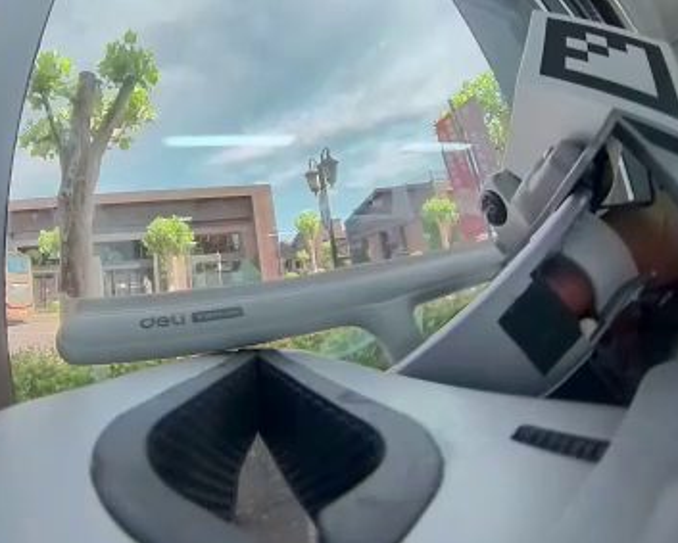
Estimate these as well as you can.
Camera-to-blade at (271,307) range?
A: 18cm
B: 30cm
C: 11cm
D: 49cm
C
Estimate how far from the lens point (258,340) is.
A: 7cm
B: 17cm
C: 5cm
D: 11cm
D
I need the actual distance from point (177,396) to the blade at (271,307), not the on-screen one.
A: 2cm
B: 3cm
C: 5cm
C
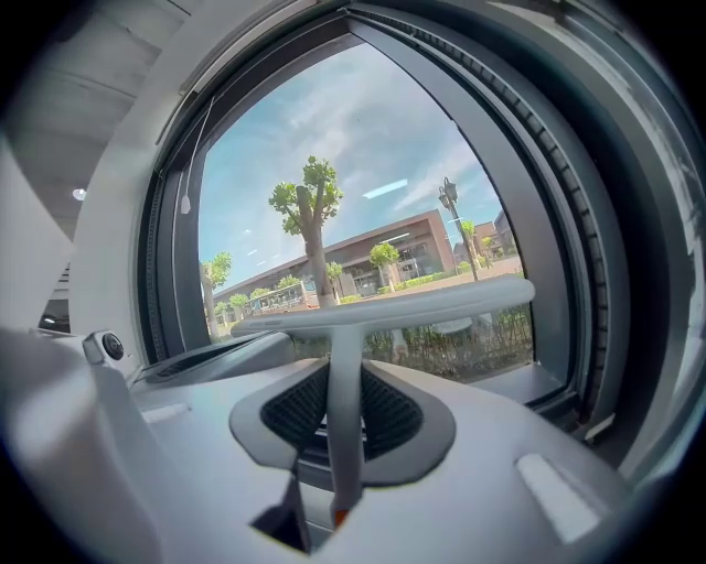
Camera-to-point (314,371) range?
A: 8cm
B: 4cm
A
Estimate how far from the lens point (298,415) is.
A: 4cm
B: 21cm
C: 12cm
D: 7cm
D
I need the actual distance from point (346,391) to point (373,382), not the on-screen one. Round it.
2cm.
